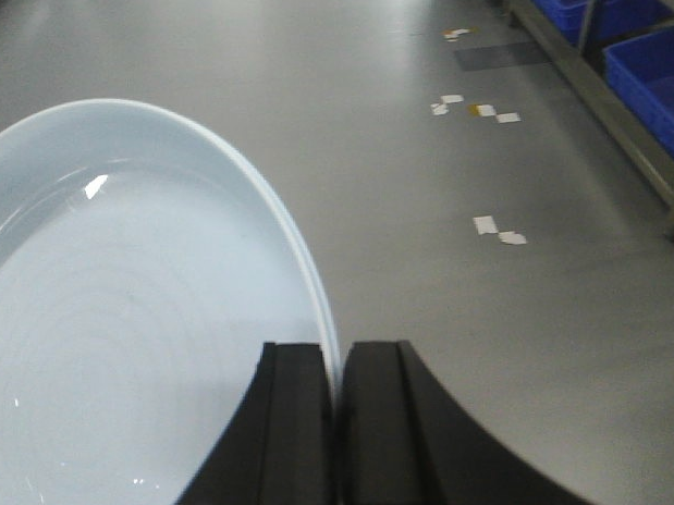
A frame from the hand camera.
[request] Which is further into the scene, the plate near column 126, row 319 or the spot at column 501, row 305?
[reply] the spot at column 501, row 305
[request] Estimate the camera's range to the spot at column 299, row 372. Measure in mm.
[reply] 103 millimeters
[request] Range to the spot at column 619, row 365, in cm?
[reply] 119.6 centimeters
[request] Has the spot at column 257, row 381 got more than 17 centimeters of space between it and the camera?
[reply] nope
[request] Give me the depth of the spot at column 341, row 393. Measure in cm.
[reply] 10.5 centimeters
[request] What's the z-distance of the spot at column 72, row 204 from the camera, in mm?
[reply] 187 millimeters
